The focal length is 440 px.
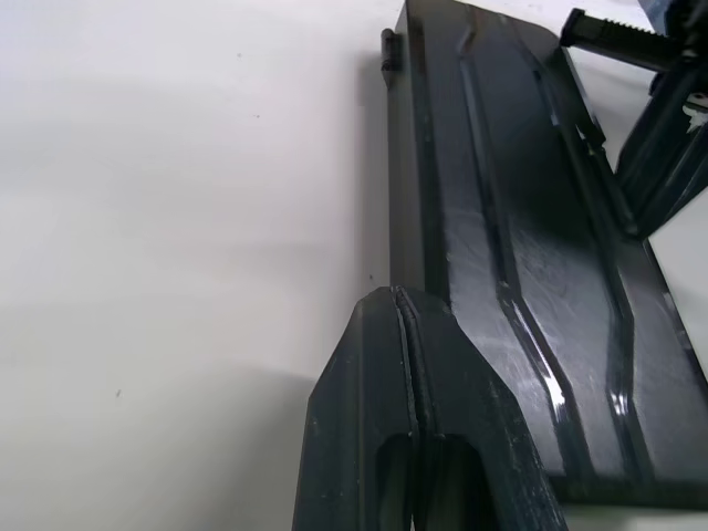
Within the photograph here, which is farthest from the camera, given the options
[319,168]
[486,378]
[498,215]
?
[319,168]

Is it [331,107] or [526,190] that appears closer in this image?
[526,190]

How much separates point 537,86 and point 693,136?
0.176ft

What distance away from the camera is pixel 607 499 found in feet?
0.287

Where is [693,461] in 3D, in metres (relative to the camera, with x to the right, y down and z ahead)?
(0.074, 0.043, 0.094)

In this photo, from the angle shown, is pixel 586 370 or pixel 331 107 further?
pixel 331 107

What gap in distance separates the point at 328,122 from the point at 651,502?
147 millimetres

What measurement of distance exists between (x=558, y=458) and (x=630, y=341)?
0.128 feet

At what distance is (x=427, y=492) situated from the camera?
0.199ft

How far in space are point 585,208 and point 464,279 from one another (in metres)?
0.053

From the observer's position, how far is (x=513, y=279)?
4.32 inches

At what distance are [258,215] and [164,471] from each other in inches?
2.85

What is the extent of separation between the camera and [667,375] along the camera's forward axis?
0.104 meters

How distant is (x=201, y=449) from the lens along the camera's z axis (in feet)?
0.301

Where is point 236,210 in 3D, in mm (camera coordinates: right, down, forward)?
(-35, -17, 130)

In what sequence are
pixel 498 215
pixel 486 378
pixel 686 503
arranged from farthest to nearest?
1. pixel 498 215
2. pixel 686 503
3. pixel 486 378

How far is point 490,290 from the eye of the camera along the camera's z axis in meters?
0.107

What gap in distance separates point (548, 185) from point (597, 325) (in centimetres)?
4.7

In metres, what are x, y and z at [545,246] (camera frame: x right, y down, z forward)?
(0.052, -0.006, 0.119)

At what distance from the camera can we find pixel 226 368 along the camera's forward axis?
103 millimetres

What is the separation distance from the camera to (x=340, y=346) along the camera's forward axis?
74 millimetres

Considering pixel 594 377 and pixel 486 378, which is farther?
pixel 594 377

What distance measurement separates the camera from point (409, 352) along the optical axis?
0.068 m
